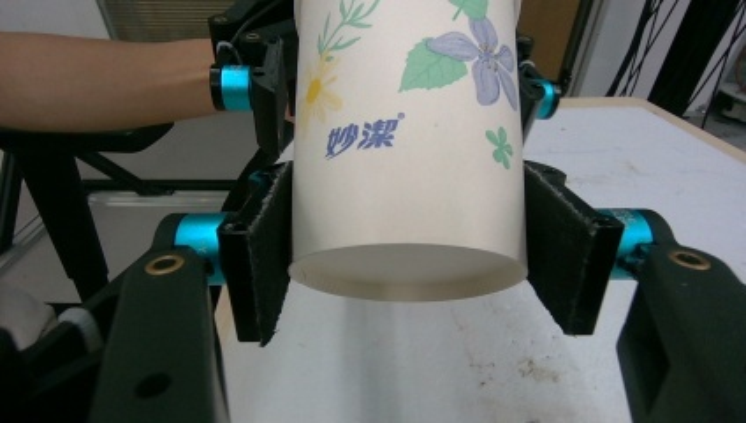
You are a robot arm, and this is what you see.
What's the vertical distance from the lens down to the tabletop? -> about 7.6 inches
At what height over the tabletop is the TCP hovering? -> about 4.8 inches
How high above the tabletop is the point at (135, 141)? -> about 0.9 inches
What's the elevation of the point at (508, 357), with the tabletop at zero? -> about 0.0 inches
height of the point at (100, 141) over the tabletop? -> about 1.1 inches
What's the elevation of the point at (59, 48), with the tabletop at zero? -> about 4.7 inches
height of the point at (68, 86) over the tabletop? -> about 3.7 inches
